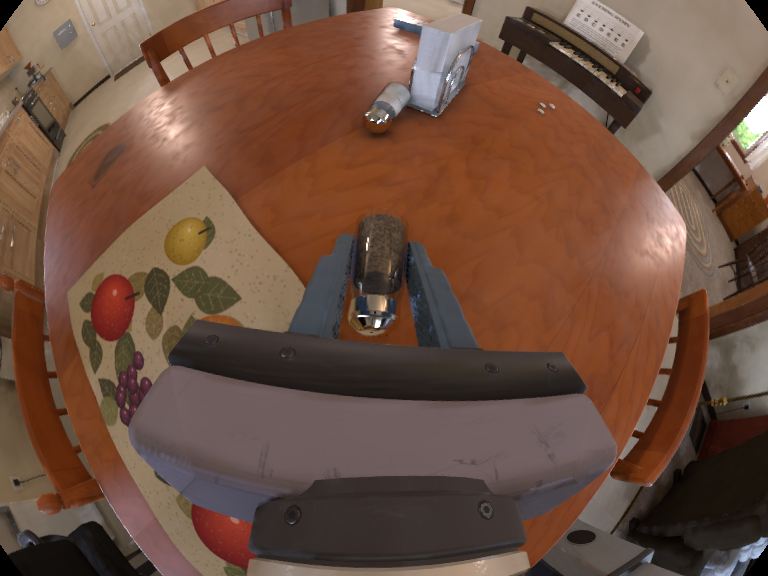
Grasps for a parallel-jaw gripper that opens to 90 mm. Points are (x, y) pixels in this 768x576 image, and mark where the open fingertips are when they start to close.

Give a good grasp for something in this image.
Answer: [[372, 355], [374, 292]]

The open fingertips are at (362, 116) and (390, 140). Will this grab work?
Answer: Yes

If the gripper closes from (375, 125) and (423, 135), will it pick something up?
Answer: No

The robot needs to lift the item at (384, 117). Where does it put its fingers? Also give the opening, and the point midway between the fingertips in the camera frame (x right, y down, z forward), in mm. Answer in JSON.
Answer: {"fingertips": [[353, 122], [400, 131]], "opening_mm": 60, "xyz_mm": [-9, -198, 303]}

